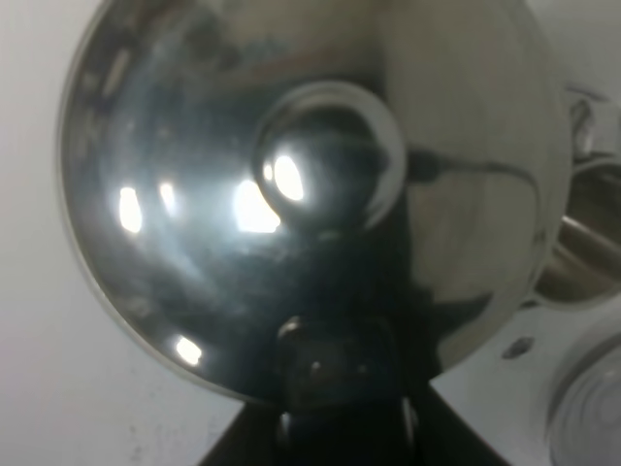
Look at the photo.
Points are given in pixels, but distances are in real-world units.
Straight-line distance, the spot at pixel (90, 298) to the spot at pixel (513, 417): 207 mm.
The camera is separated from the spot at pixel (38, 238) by 204 mm.
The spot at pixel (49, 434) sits 235 mm from the camera.
